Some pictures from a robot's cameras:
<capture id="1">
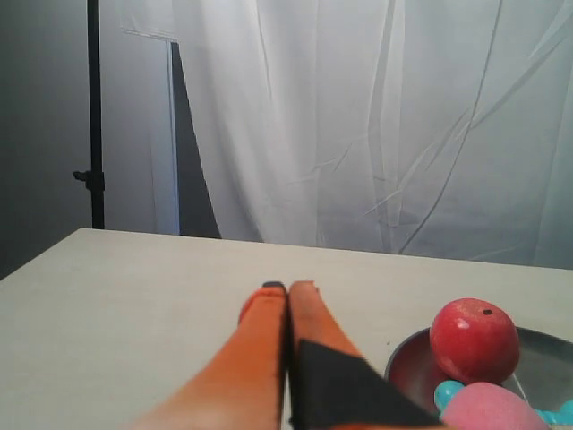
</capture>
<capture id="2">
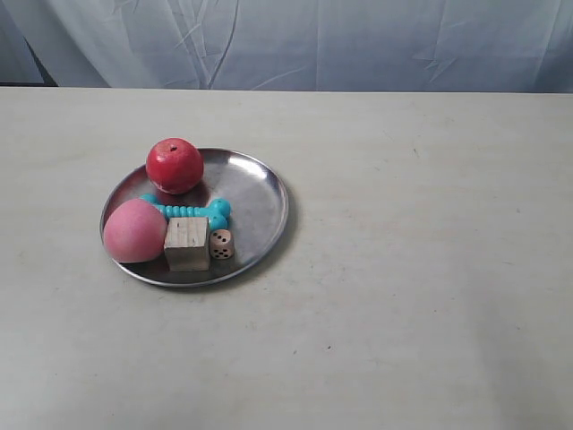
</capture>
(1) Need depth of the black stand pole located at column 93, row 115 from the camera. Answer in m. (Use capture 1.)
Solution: 0.737
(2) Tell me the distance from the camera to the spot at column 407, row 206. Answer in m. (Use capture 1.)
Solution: 0.790
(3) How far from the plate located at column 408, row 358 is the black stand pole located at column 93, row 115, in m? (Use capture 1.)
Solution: 0.607
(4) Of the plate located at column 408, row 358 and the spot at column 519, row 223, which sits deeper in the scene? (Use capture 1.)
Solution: spot at column 519, row 223
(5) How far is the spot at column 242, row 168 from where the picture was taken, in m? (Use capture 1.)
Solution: 0.812
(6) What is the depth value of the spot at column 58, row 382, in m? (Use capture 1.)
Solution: 0.402
